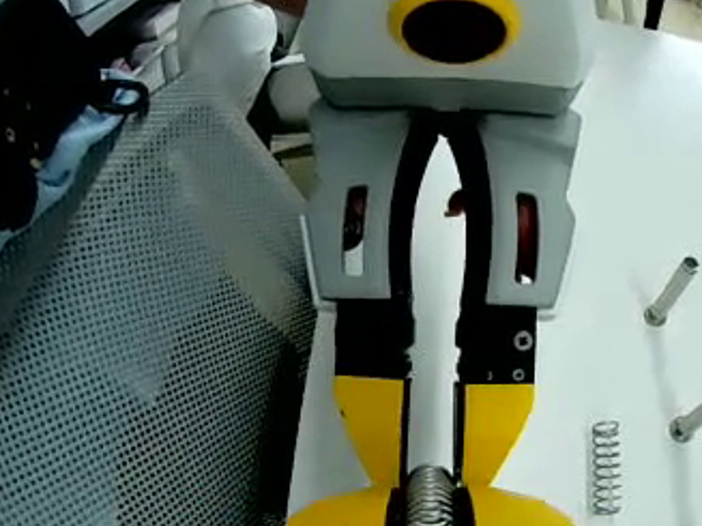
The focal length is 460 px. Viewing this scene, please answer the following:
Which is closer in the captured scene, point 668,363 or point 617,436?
point 617,436

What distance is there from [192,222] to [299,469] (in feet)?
0.485

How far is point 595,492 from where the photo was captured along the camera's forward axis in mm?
192

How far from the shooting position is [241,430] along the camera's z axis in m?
0.246

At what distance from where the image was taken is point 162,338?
22.0cm

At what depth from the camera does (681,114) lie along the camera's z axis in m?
0.414

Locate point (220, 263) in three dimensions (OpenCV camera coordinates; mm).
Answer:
(-79, 0, 264)

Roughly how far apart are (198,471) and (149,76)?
5.983ft

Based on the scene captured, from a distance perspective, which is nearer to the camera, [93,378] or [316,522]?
[316,522]

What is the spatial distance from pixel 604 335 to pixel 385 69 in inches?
9.08

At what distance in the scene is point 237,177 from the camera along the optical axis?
0.913 feet

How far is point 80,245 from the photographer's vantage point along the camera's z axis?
0.192 m

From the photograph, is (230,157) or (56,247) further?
(230,157)

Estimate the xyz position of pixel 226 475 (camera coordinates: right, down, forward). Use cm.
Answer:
(-7.3, 11.5, 22.5)

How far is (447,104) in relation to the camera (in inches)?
4.86

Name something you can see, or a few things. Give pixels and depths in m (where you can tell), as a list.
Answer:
- mesh chair [106, 456]
- spring [426, 520]: 0.101 m

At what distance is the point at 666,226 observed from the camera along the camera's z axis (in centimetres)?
30.5

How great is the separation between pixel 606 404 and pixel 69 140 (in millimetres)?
314
